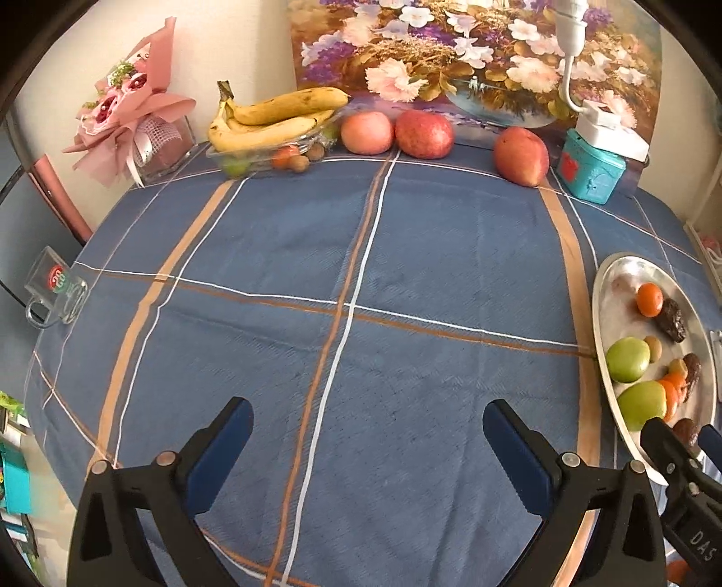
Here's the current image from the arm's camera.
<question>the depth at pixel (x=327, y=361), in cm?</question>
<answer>Roughly 19.3cm.</answer>
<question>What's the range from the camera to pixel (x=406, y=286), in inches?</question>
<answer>Roughly 8.6in.</answer>
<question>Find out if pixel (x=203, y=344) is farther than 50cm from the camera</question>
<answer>No</answer>
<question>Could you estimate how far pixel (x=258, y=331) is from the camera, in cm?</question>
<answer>20.9cm, roughly.</answer>
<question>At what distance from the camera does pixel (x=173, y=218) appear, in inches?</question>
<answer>It's about 12.3in away.</answer>
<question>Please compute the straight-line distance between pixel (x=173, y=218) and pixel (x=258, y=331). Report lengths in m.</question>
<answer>It's about 0.266m.</answer>
